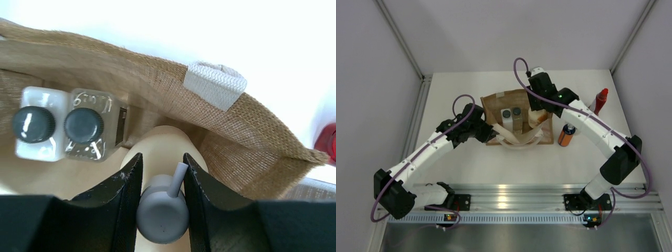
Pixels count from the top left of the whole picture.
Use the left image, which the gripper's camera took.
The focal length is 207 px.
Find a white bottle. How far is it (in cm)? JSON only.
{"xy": [34, 125], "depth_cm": 19.2}
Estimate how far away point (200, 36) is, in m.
0.374
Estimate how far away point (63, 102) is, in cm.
20.9
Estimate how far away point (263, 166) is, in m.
0.163
